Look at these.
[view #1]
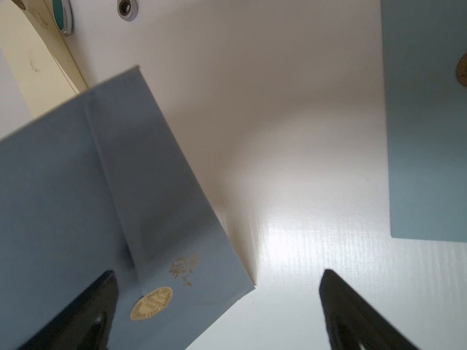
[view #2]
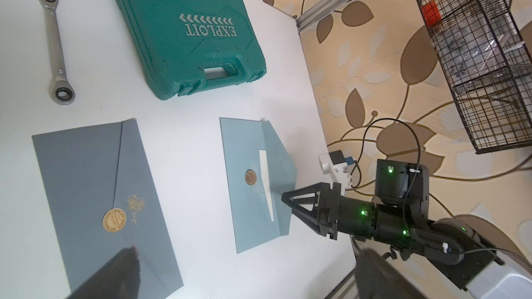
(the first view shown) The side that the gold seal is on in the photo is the left.
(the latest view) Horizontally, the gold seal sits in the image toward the left.
